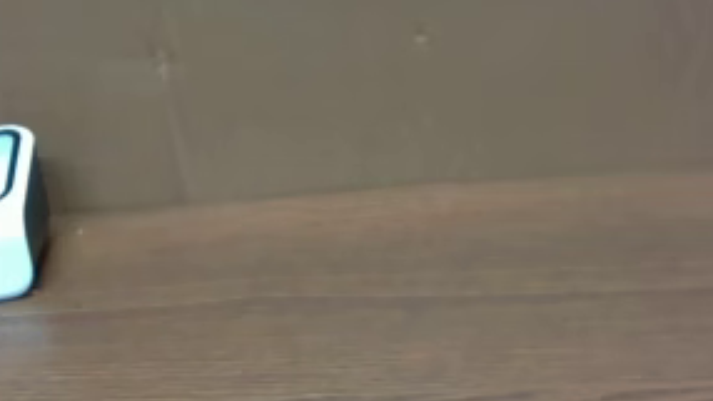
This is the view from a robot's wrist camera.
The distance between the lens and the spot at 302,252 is 55.8 cm.
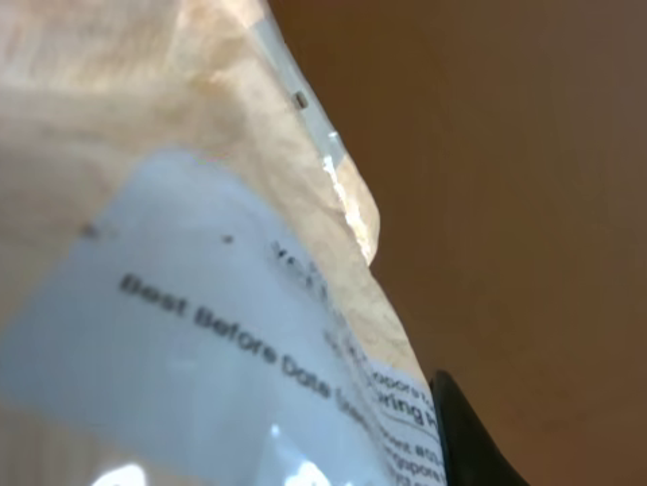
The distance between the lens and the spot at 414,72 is 48.5 cm.
